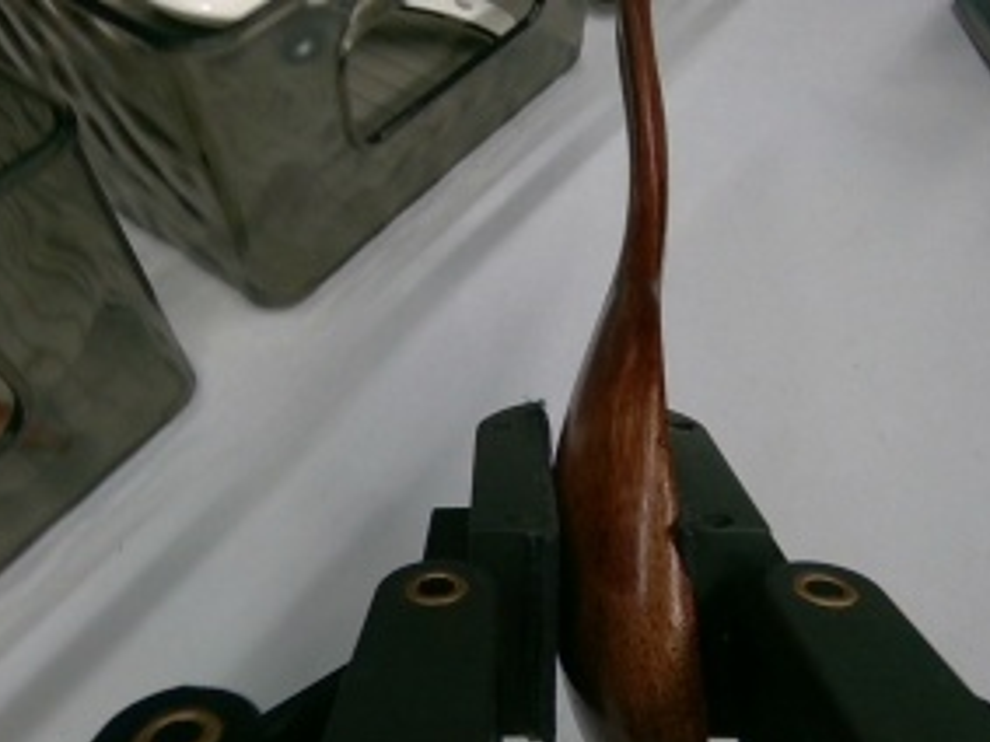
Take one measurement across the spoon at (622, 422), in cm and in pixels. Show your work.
True span ≈ 1.2 cm
Endpoints: (563, 426), (671, 419)
Span in pixels = √((671 − 563)² + (426 − 419)²) = 108 px
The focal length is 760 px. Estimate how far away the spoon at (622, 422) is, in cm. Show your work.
Distance = focal length × true span ÷ span in pixels = 760 × 1.2 ÷ 108 = 8.4 cm
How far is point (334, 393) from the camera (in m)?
0.190
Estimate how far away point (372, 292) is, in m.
0.206
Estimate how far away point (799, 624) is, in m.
0.066
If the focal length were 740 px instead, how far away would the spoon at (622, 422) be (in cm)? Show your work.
Distance = focal length × true span ÷ span in pixels = 740 × 1.2 ÷ 108 = 8.2 cm
